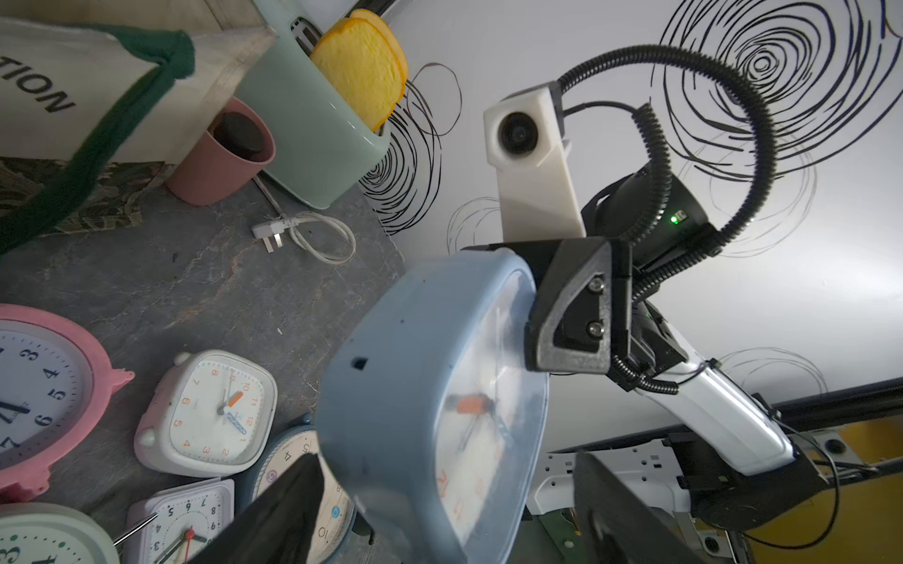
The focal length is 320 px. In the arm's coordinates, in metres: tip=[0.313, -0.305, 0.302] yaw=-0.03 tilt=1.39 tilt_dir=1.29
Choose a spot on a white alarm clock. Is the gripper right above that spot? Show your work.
White alarm clock: pixel (205, 424)
Spot straight below the gripper: (112, 553)
Gap right in the image ≈ 0.010 m
Gap up in the image ≈ 0.080 m
Image right, in the arm's axes = (cos(yaw), sin(yaw)) = (cos(-0.03), sin(-0.03)) = (1.000, -0.030)
Image up, in the arm's axes = (-sin(yaw), cos(yaw)) = (0.030, 1.000)
Move = gap right · image right + gap up · image up = 0.010 · (1.000, -0.030) + 0.080 · (0.030, 1.000) = (0.012, 0.080) m
Goal = tip + move = (0.313, -0.305) + (0.012, 0.080) = (0.325, -0.225) m
Length of the move = √(0.012² + 0.080²) = 0.081 m
Lined up (within 0.02 m)? 0.081 ≥ 0.02, so no
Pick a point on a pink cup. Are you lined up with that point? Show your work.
Pink cup: pixel (211, 173)
Spot straight below the gripper: (112, 553)
Gap right in the image ≈ -0.104 m (as if seen from straight overhead; perspective puts the point's pixel right of the landing spot)
Gap up in the image ≈ 0.271 m
Image right, in the arm's axes = (cos(yaw), sin(yaw)) = (cos(-0.03), sin(-0.03)) = (1.000, -0.030)
Image up, in the arm's axes = (-sin(yaw), cos(yaw)) = (0.030, 1.000)
Move = gap right · image right + gap up · image up = -0.104 · (1.000, -0.030) + 0.271 · (0.030, 1.000) = (-0.096, 0.274) m
Goal = tip + move = (0.313, -0.305) + (-0.096, 0.274) = (0.217, -0.031) m
Length of the move = √((-0.096)² + 0.274²) = 0.290 m
Lined up (within 0.02 m)? 0.290 ≥ 0.02, so no
